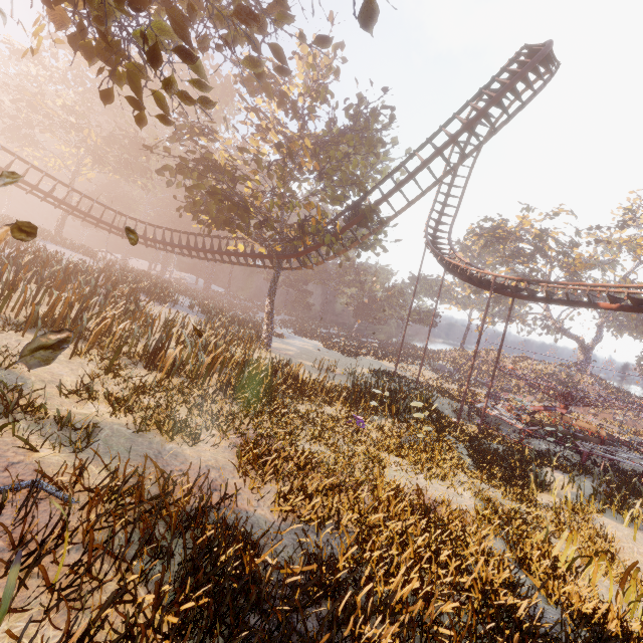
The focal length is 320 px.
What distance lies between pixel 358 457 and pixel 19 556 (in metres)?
7.99

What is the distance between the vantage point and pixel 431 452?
37.9 ft

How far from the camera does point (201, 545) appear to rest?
11.2 feet

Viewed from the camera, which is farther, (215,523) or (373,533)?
(373,533)

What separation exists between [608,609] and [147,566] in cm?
719

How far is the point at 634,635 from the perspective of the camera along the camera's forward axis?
465cm

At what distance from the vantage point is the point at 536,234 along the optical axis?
43969 millimetres

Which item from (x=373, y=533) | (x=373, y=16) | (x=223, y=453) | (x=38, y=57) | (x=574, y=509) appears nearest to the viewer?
(x=373, y=16)

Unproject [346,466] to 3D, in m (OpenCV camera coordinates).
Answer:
(0.62, 3.66, 8.10)

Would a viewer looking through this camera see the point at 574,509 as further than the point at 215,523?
Yes

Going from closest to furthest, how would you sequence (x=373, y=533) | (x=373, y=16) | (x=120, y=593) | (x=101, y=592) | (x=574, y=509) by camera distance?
(x=120, y=593), (x=101, y=592), (x=373, y=16), (x=373, y=533), (x=574, y=509)

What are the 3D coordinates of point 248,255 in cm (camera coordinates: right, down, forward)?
(-559, -505, 2469)

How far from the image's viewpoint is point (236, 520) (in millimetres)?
3996

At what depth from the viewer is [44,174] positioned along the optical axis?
79.2ft

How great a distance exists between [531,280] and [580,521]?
11.1m

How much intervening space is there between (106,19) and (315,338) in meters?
42.4

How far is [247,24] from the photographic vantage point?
466cm

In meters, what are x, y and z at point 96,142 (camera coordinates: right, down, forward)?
(-27.59, -22.03, 39.50)

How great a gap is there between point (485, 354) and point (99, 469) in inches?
2506

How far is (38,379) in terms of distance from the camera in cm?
618

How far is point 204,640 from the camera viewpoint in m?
2.52

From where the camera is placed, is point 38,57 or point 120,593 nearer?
point 120,593

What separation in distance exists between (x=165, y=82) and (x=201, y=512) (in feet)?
22.0
